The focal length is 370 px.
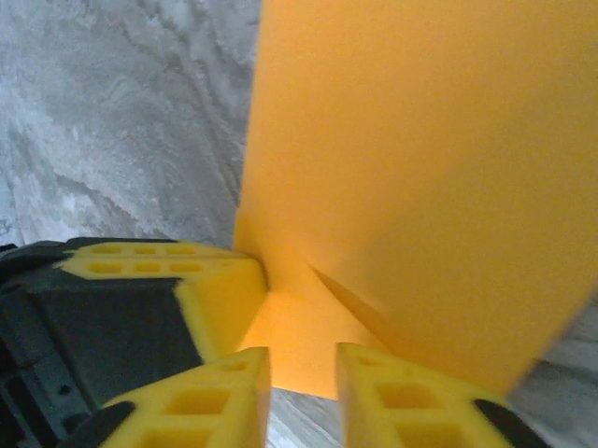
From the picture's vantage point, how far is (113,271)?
112 mm

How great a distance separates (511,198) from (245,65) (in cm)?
8.9

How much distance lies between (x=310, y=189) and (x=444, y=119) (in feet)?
0.144

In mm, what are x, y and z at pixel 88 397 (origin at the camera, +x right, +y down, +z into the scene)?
(-59, 48, 101)

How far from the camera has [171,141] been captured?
6.40 inches

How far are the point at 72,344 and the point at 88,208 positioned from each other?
0.210 meters

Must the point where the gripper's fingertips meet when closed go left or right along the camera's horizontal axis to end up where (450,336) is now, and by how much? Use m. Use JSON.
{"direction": "right", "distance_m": 0.035}

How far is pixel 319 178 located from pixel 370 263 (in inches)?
1.11

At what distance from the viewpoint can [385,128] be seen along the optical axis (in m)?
0.087

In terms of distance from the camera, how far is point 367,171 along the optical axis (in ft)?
0.305

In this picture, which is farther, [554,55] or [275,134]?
[275,134]

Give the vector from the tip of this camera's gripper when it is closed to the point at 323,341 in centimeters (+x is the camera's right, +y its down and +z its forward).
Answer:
(0.7, 0.3, 2.8)

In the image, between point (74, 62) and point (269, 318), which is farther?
point (74, 62)

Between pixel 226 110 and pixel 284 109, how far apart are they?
0.032m

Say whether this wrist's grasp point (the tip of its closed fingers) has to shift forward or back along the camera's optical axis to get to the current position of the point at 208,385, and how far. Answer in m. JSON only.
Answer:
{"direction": "back", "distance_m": 0.022}

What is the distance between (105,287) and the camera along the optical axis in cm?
9.6

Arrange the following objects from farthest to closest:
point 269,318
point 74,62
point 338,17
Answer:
1. point 74,62
2. point 269,318
3. point 338,17

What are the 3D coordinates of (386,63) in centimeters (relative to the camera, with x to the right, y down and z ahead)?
(2.0, -3.6, 8.2)

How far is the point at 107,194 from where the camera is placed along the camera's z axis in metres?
0.237

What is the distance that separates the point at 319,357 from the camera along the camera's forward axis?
0.125m

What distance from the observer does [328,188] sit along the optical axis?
10.4 centimetres

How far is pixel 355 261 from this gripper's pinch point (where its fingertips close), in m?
0.031

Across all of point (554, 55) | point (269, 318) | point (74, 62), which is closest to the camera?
point (554, 55)

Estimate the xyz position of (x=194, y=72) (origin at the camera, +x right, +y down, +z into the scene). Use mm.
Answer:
(-40, -58, 138)

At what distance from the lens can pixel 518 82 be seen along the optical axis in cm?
6.6

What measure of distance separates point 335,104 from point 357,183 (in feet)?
0.070

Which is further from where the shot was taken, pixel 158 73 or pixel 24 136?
pixel 24 136
